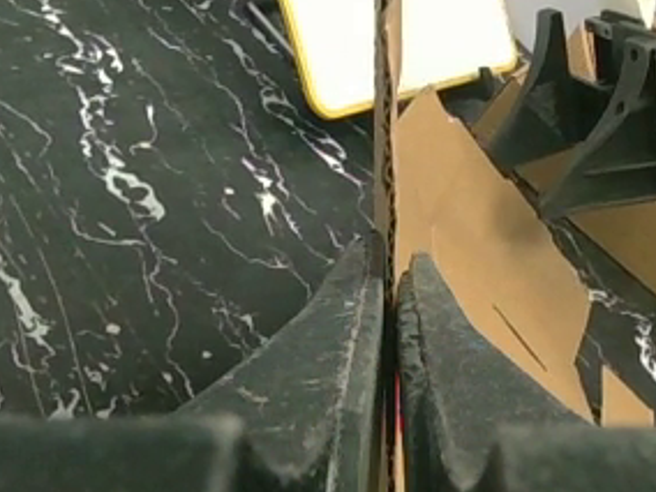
(1) What's the z-distance of point (26, 437) from the camera in inches?
Solution: 1.4
(2) does point (169, 248) exceed 10 in in distance from the camera
Return a boolean.
Solution: true
(3) is point (75, 75) nearer to camera compared to point (255, 8)
Return a boolean.
Solution: true
(4) what is distance of point (446, 331) to the camera
Use inches.
Solution: 4.2
(5) Find the depth of point (102, 403). Use inches.
Solution: 17.0
